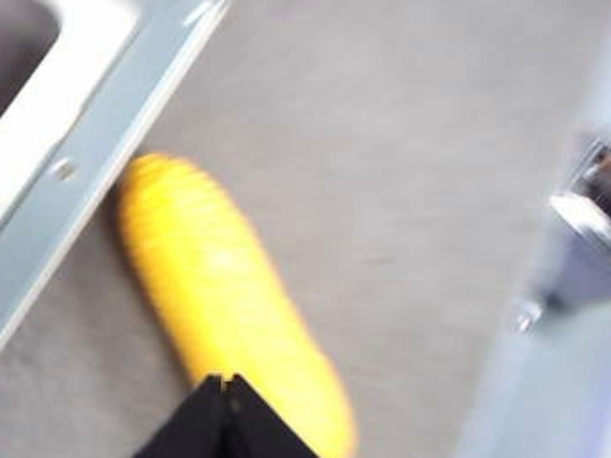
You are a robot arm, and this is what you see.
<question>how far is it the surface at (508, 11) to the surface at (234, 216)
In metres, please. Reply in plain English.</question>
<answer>The 3D distance between the surface at (508, 11) and the surface at (234, 216) comes to 0.189 m.</answer>
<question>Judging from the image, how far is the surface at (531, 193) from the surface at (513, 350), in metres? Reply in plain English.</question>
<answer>The vector from the surface at (531, 193) to the surface at (513, 350) has a length of 0.073 m.</answer>
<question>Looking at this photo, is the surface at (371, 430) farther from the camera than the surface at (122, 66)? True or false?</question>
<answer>True.</answer>
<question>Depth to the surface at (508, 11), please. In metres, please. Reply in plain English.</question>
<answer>The surface at (508, 11) has a depth from the camera of 0.404 m.</answer>
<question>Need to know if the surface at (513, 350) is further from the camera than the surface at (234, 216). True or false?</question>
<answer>True.</answer>
